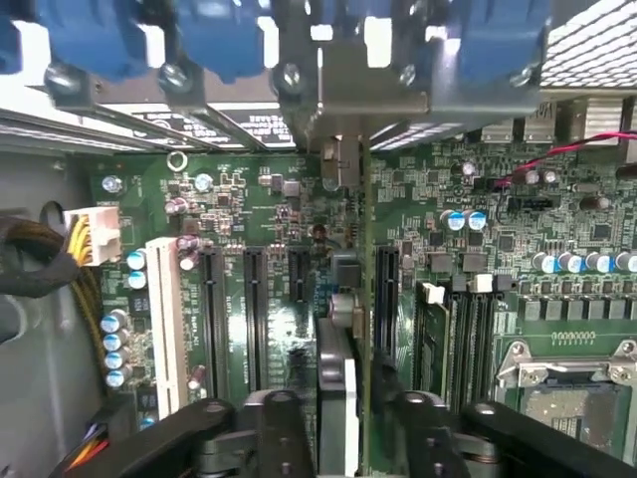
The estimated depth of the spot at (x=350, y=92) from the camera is 7.2 cm.
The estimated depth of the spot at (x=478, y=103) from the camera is 7.1 cm.
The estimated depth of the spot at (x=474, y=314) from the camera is 18.7 cm.
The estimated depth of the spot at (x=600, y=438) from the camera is 20.0 cm.
